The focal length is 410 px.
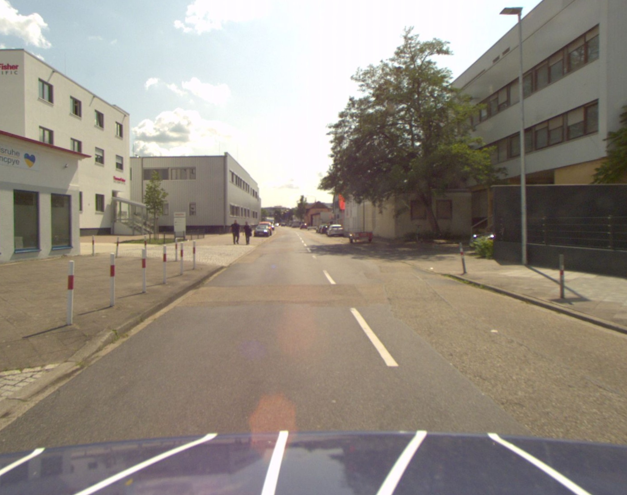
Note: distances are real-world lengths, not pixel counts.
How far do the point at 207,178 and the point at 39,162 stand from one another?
39.2 m

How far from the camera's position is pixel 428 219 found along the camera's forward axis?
32.8 metres

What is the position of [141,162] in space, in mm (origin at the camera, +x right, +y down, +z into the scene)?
(-23398, -11564, 53074)

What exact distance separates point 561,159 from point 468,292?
1535cm

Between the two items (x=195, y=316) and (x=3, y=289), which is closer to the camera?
(x=195, y=316)

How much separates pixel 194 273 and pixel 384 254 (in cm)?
1142

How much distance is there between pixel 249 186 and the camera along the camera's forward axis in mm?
77472

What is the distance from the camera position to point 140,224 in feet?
145

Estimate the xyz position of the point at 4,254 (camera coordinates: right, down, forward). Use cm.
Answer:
(-1080, 22, 1345)

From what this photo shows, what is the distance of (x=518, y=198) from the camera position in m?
16.1

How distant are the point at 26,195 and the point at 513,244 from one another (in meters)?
20.6

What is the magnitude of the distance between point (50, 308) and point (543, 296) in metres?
9.91

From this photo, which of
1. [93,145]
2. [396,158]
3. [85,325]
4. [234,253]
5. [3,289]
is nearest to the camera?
[85,325]

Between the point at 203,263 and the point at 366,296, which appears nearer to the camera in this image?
the point at 366,296

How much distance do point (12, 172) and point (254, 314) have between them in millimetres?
12159

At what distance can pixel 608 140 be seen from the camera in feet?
58.9

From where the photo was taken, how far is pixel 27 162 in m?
14.5

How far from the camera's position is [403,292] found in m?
9.91

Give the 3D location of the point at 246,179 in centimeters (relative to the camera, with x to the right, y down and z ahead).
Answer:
(-1218, -1223, 7193)

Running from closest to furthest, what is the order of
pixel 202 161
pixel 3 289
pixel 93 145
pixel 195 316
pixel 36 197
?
1. pixel 195 316
2. pixel 3 289
3. pixel 36 197
4. pixel 93 145
5. pixel 202 161

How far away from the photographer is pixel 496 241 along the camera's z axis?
16.2 metres

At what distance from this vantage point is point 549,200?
1608cm

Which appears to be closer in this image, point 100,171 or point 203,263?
point 203,263
